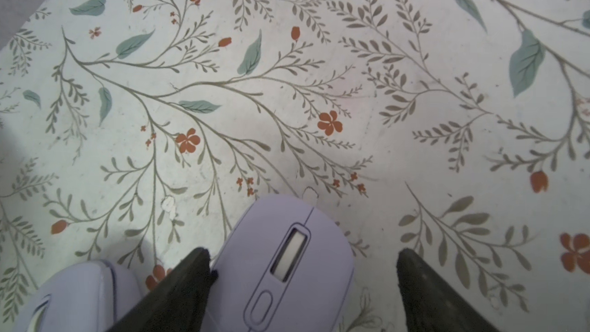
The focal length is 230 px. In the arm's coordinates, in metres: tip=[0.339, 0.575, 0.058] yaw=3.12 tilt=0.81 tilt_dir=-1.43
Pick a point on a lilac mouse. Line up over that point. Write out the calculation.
Lilac mouse: at (283, 269)
Where the gripper would land: (305, 264)
Offset right in the image ≈ -0.009 m
Offset up in the image ≈ -0.001 m
Image right, in the arm's axes = (cos(yaw), sin(yaw)) = (cos(3.12), sin(3.12)) = (-1.000, 0.022)
Image up, in the arm's axes = (-sin(yaw), cos(yaw)) = (-0.022, -1.000)
Move = offset right × image right + offset up × image up = -0.009 × (-1.000, 0.022) + (-0.001) × (-0.022, -1.000) = (0.009, 0.001) m
Goal = tip + move = (0.339, 0.575) + (0.009, 0.001) = (0.348, 0.576) m
Length of the move = √(0.009² + 0.001²) = 0.009 m
Lined up to begin with (within 0.02 m)? 0.009 < 0.02, so yes
